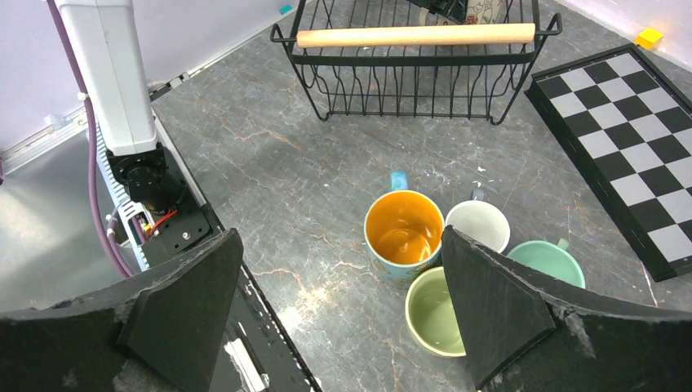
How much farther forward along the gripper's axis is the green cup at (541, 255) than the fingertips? About 12.1 centimeters.
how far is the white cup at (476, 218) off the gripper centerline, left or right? 15.5 centimeters to the right.
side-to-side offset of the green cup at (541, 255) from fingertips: 22.8 centimeters to the right.
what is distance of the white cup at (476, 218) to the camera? About 40.8 centimeters.
